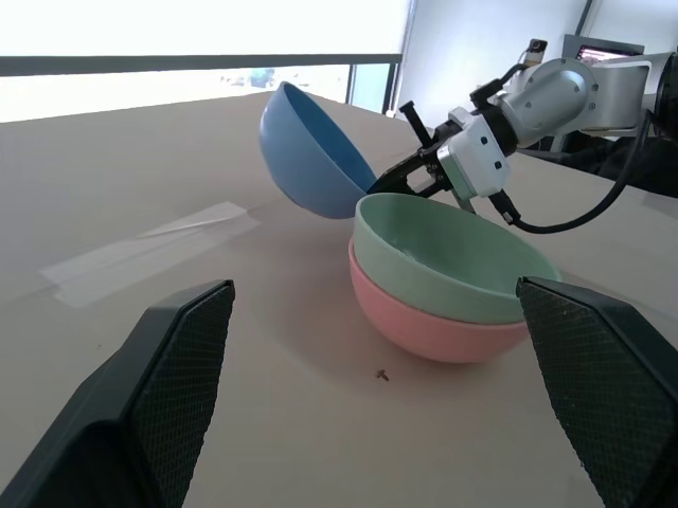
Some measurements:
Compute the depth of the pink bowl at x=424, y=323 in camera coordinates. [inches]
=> 9.3in.
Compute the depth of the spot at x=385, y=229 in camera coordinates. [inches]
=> 12.7in.
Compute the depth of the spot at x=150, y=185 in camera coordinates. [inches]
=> 18.1in.
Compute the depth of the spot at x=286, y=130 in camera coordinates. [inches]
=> 12.4in.
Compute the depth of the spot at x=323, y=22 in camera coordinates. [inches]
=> 47.9in.
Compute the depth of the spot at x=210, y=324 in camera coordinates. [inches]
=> 3.4in.
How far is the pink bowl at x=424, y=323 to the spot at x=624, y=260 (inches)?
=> My estimate is 12.9in.
